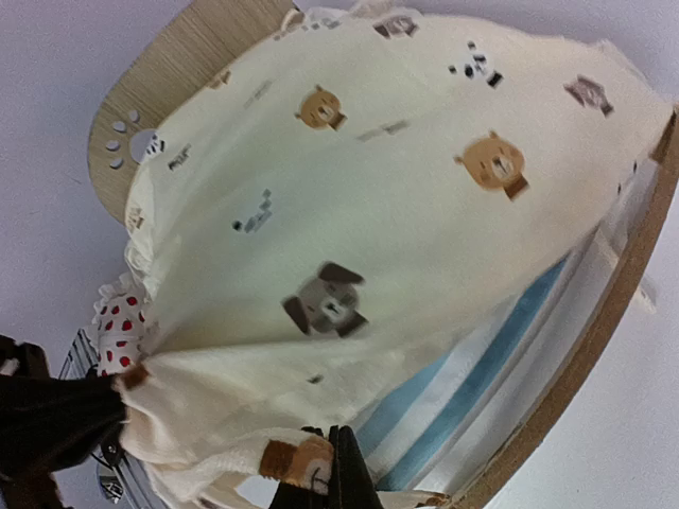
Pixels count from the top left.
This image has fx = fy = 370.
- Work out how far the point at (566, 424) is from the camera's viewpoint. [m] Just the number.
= 0.242
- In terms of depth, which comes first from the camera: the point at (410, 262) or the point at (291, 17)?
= point at (410, 262)
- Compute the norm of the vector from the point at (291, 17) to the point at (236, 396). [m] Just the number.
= 0.484
